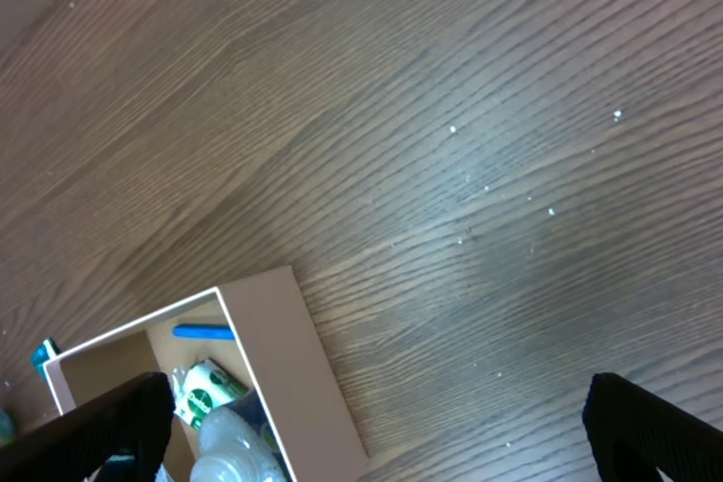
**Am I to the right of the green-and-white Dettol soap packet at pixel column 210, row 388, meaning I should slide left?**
yes

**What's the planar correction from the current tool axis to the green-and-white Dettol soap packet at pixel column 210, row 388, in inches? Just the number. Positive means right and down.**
-5.8, 8.4

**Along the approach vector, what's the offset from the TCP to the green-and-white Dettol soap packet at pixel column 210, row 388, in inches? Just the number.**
8.9

